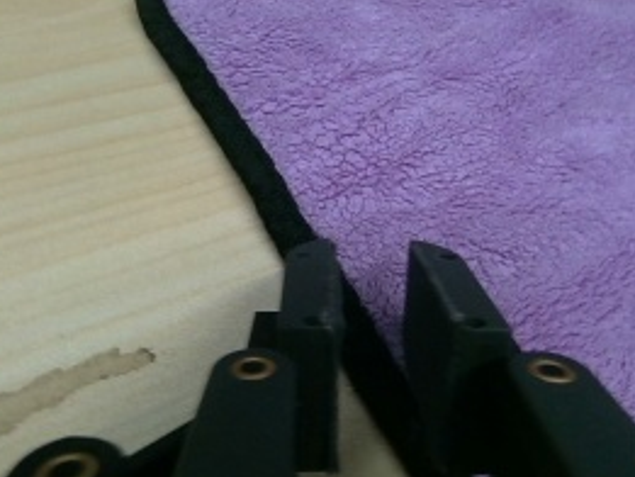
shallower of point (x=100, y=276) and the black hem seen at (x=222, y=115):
Point (x=100, y=276)
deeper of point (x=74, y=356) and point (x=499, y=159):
Point (x=499, y=159)
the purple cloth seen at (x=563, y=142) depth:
0.151 metres
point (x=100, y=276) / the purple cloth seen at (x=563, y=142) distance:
0.129 metres
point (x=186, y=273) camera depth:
0.118 metres
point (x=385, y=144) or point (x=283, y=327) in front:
Point (x=283, y=327)
